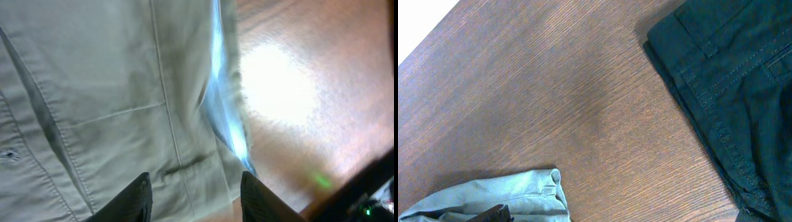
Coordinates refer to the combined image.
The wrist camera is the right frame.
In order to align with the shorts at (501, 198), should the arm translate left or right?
Relative to my fingers, the shorts at (501, 198) is on my left.

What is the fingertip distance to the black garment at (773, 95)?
From the fingertips, the distance to the black garment at (773, 95) comes to 7 in.

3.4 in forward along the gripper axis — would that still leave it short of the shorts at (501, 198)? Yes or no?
Yes

